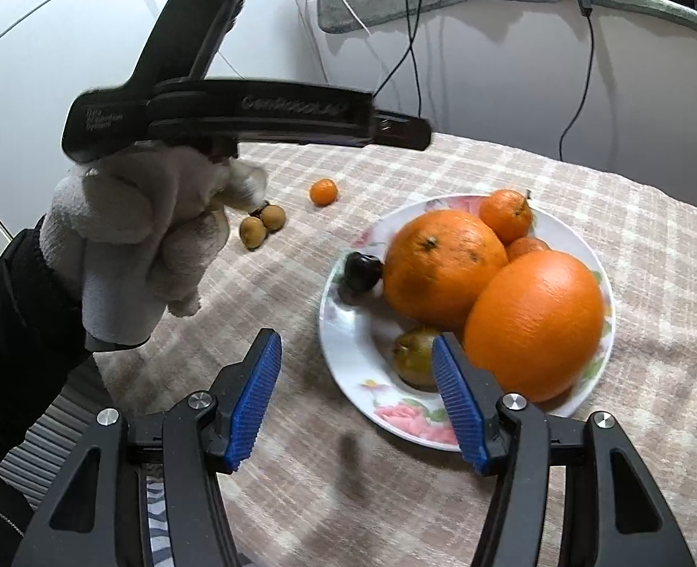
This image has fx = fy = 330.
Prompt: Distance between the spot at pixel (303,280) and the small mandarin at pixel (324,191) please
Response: 10.0 cm

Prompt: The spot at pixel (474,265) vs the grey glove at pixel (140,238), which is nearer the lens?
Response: the grey glove at pixel (140,238)

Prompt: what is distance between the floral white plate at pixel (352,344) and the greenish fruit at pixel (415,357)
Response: 4.0 cm

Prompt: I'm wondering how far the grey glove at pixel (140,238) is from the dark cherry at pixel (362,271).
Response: 12.7 cm

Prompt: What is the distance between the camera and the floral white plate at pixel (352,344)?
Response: 18.7 cm

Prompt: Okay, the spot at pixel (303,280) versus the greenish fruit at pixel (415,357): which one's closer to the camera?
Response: the greenish fruit at pixel (415,357)

